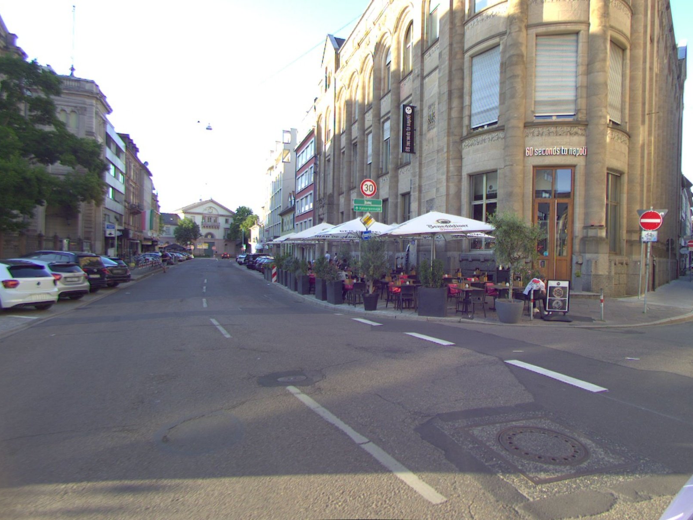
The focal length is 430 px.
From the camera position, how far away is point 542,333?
898 centimetres

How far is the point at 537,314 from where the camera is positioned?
12.3 meters

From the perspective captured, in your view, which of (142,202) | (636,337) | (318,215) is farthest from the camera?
(142,202)

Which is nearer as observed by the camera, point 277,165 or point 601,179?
point 601,179

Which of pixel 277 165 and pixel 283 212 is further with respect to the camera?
pixel 277 165

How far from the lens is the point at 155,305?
14280mm

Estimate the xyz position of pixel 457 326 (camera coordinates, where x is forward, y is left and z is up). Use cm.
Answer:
(983, -257, -148)

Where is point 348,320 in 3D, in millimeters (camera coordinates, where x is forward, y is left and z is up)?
(11041, -51, -1478)

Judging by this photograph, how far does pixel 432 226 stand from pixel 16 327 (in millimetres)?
10539

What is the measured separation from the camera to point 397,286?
14.0 meters

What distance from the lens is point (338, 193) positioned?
40640 mm

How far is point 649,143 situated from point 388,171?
49.0 feet

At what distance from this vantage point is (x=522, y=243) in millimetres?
11275

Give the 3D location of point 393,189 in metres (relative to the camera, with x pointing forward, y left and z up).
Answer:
(27.77, -3.10, 4.44)

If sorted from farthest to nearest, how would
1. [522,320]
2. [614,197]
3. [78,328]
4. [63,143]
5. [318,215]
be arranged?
[318,215]
[63,143]
[614,197]
[522,320]
[78,328]

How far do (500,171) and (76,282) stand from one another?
1719 cm

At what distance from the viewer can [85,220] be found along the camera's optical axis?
4688 centimetres

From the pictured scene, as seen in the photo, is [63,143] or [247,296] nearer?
[247,296]

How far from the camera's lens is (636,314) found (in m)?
12.4

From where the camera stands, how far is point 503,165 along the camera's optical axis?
18588mm

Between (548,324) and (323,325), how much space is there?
5.78m

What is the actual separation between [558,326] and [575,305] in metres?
4.23

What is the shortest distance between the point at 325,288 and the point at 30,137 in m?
21.0
